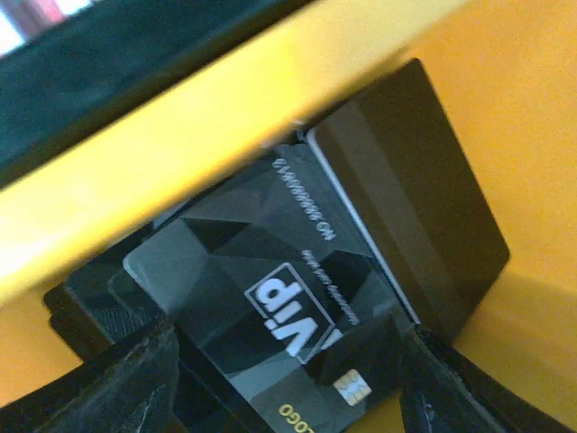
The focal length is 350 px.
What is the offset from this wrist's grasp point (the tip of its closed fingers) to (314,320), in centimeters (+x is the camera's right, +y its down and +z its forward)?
(0.6, -0.4, 0.0)

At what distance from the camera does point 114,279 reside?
0.086m

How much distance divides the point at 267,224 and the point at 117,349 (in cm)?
4.2

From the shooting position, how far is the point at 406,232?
0.345ft

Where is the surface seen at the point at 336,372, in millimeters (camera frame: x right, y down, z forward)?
(14, 45, 100)

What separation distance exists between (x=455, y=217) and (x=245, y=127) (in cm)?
9.8

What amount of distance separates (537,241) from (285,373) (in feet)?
0.302

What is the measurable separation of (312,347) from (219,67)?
3.13 inches

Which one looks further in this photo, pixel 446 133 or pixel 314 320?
pixel 446 133

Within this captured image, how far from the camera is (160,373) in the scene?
8.1 cm

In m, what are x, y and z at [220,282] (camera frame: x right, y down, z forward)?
(-0.017, 0.017, 0.088)

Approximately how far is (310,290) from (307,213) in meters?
0.021

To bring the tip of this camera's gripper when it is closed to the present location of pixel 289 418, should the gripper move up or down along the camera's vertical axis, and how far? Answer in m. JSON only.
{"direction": "down", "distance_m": 0.026}

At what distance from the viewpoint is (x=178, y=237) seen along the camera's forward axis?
0.276 ft

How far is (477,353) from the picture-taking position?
113mm

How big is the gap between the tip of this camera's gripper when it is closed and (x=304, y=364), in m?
0.010

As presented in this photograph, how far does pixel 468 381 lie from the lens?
6.1 centimetres

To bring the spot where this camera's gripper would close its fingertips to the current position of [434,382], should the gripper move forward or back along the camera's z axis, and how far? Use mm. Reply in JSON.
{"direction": "back", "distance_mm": 24}

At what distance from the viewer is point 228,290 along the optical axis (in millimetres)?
89

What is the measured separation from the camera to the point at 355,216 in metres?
0.095

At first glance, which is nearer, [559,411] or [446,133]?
[559,411]

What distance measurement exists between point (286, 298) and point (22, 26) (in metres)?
0.088

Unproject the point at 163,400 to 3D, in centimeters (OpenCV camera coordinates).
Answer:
(-3.0, 4.4, 8.4)

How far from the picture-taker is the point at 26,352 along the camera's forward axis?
0.089 meters

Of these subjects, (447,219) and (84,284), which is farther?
(447,219)
